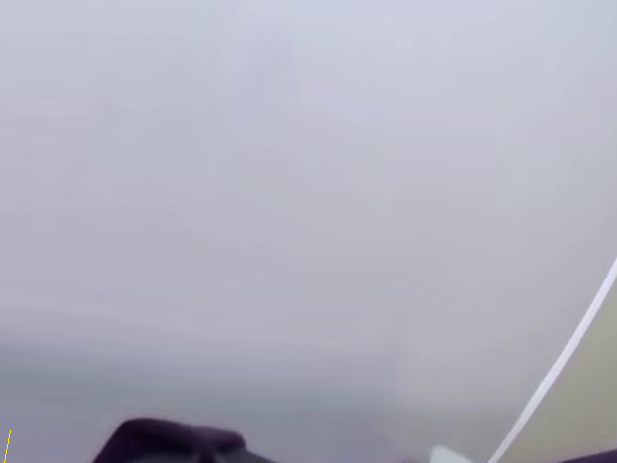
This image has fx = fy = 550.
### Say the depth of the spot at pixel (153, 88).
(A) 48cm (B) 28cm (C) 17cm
(A) 48cm

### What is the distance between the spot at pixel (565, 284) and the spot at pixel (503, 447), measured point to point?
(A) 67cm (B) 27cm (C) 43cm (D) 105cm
(C) 43cm

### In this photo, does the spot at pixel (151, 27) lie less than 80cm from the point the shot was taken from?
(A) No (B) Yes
(B) Yes

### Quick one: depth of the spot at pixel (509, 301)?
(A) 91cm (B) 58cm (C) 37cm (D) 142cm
(A) 91cm

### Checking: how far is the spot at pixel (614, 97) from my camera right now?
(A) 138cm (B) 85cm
(B) 85cm

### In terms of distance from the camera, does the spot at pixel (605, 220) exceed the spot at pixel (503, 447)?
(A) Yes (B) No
(B) No

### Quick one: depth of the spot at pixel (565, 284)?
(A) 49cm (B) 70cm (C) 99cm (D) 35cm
(C) 99cm

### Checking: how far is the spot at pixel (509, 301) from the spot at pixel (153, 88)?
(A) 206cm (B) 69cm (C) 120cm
(B) 69cm

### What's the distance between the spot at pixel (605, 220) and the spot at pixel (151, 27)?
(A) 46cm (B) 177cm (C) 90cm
(C) 90cm

